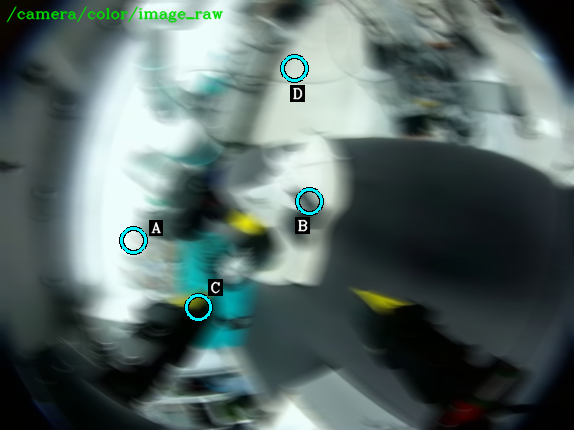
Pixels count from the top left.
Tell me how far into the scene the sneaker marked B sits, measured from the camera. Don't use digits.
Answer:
thirty-two centimetres
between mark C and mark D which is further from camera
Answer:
mark D
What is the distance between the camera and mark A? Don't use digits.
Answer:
two hundred fifty-one centimetres
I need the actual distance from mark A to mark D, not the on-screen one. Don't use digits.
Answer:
three hundred sixty-two centimetres
